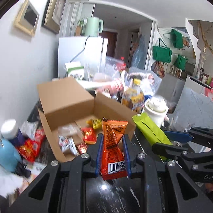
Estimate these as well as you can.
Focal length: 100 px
Is the open brown cardboard box at (66,101) out past 200 millimeters from the camera?
A) No
B) Yes
-> B) Yes
Determine whether the surface at (137,32) or the orange snack packet at (113,144) is closer to the camera.
A) the surface at (137,32)
B) the orange snack packet at (113,144)
-> B) the orange snack packet at (113,144)
Give me the depth of the surface at (169,150).
A) 102 millimeters
B) 393 millimeters
C) 200 millimeters
-> A) 102 millimeters
What distance separates the surface at (196,90) from the camera?
A) 2024 millimeters
B) 380 millimeters
C) 664 millimeters
D) 1159 millimeters
-> D) 1159 millimeters
Is the surface at (53,67) nearer to the point the photo was taken from than the surface at (61,165)?
A) No
B) Yes
-> A) No
How far does the camera sit from the surface at (111,44)?
A) 3360 millimeters
B) 1687 millimeters
-> A) 3360 millimeters
what depth is the surface at (110,94) at
A) 584 millimeters
B) 275 millimeters
-> A) 584 millimeters
From the open brown cardboard box at (66,101), how far is the orange snack packet at (113,144)?
A) 337 millimeters
B) 228 millimeters
C) 735 millimeters
D) 498 millimeters
-> A) 337 millimeters
